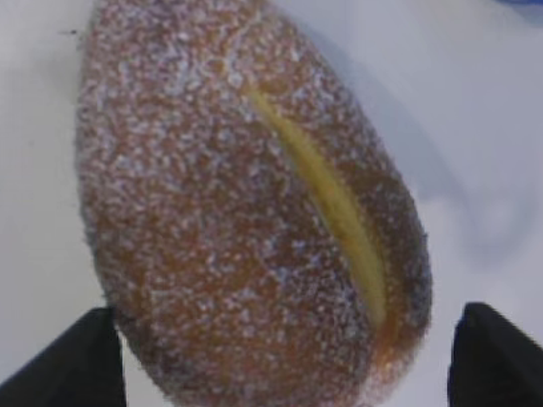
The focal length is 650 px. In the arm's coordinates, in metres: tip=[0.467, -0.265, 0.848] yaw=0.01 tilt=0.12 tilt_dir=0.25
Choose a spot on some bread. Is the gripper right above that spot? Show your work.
Bread: at (249, 205)
Spot straight below the gripper: (284, 324)
Offset right in the picture ≈ -0.006 m
Offset up in the picture ≈ 0.025 m
Picture right, in the arm's axes = (cos(yaw), sin(yaw)) = (cos(0.01), sin(0.01)) = (1.000, 0.010)
Picture up, in the arm's axes = (-sin(yaw), cos(yaw)) = (-0.010, 1.000)
Move = offset right × picture right + offset up × picture up = -0.006 × (1.000, 0.010) + 0.025 × (-0.010, 1.000) = (-0.006, 0.025) m
New position = tip + move = (0.467, -0.265) + (-0.006, 0.025) = (0.461, -0.240) m
Length of the move = √((-0.006)² + 0.025²) = 0.026 m
Lined up (within 0.02 m)? 0.026 ≥ 0.02, so no
